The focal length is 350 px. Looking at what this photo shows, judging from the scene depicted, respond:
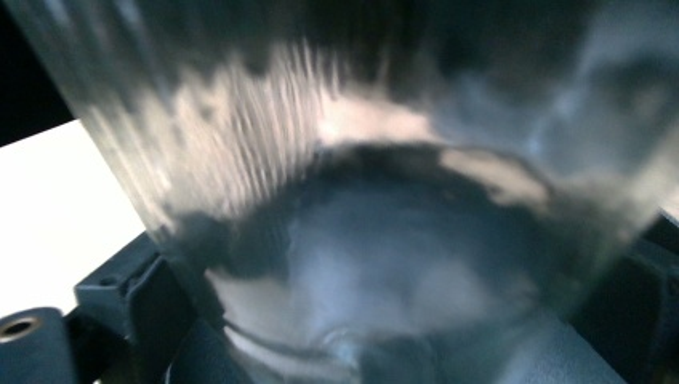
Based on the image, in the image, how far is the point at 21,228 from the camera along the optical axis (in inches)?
9.46

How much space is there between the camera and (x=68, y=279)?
0.207 m

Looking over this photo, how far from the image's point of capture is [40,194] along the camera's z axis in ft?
0.875

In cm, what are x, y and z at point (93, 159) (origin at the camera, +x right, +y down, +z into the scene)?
(-21.2, -2.8, 29.9)

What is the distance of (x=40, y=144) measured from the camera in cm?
31.9

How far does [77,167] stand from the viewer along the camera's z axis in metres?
0.292

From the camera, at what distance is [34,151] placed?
0.312 metres

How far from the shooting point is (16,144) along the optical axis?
0.320 m

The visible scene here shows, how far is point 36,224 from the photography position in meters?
0.242

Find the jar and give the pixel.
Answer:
[385, 216]
